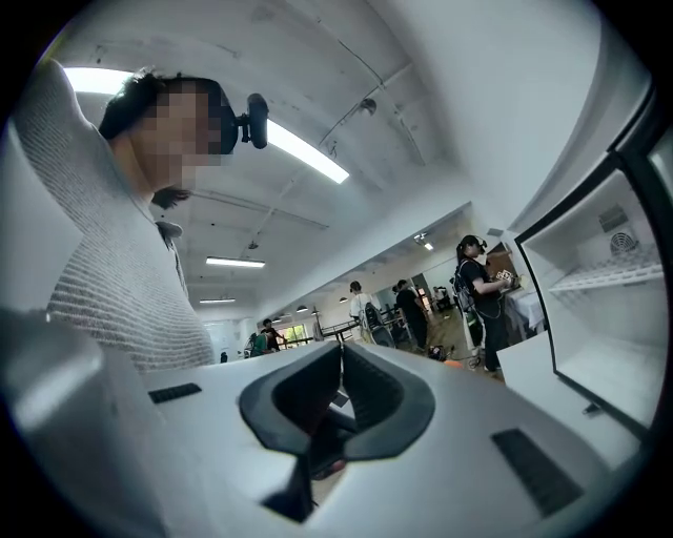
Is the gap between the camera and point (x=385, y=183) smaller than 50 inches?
no

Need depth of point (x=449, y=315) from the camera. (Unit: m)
3.857 meters

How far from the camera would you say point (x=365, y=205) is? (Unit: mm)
3036 millimeters

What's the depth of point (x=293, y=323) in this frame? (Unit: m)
4.402 meters

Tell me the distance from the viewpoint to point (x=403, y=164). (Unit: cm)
243.4 centimeters

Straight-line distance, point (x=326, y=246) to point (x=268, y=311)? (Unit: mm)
3129 millimeters

